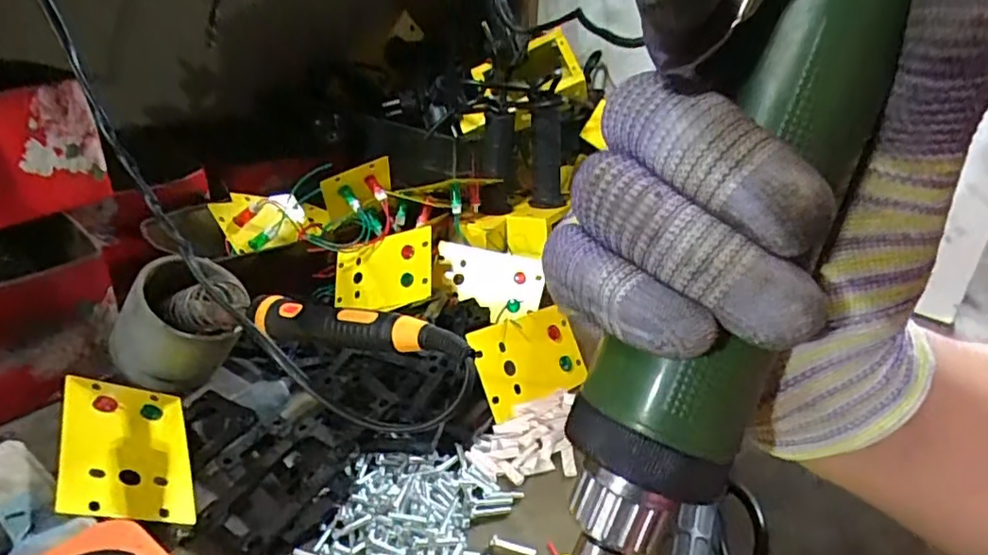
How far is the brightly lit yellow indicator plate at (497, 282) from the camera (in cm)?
50.3
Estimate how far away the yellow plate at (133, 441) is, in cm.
30.2
